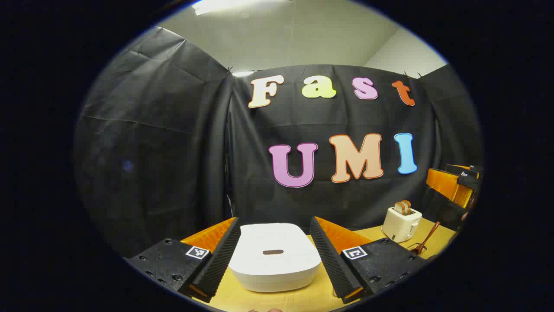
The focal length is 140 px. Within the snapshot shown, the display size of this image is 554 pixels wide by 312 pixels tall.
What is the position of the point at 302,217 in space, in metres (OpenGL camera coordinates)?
(0.161, -0.401, -0.753)

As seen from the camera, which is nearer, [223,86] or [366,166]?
[366,166]

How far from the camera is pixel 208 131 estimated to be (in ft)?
2.433

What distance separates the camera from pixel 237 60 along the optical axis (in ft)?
3.068

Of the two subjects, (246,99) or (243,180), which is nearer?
(243,180)

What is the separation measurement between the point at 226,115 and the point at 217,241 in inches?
37.38

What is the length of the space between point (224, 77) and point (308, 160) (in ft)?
3.200

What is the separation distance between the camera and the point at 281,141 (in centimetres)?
82.7

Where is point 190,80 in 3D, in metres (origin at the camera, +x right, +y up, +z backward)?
(-0.460, 0.473, -0.524)

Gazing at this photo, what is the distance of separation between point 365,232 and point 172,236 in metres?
0.937

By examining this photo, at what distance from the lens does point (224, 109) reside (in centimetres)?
87.1

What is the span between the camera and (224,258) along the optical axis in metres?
0.079

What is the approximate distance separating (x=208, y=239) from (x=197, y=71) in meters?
0.905

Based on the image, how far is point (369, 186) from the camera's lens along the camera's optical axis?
64.9 cm

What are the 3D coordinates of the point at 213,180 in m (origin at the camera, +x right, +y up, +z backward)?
(-0.361, -0.140, -0.729)

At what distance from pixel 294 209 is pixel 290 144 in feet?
1.446

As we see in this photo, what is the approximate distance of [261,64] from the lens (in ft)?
3.261

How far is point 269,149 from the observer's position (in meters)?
0.838

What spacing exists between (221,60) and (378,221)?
6.126 ft

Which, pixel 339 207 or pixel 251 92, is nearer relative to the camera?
pixel 339 207

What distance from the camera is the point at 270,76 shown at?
91.9cm
